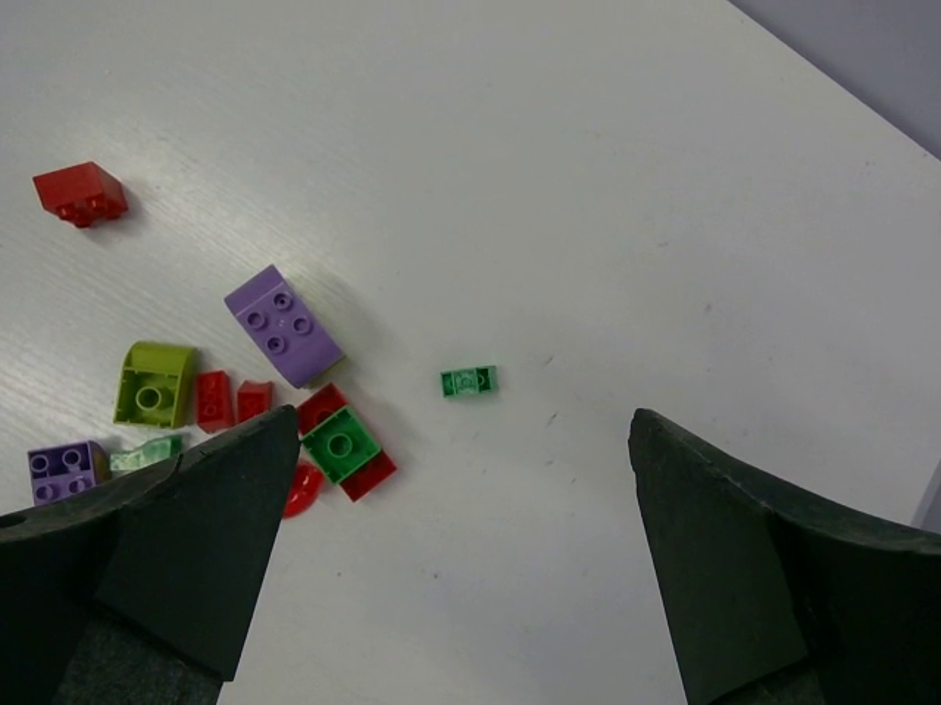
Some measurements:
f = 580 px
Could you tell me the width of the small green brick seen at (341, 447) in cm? 3.2cm.
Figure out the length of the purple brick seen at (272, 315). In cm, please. 6.1cm.
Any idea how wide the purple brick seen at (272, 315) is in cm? 3.1cm.
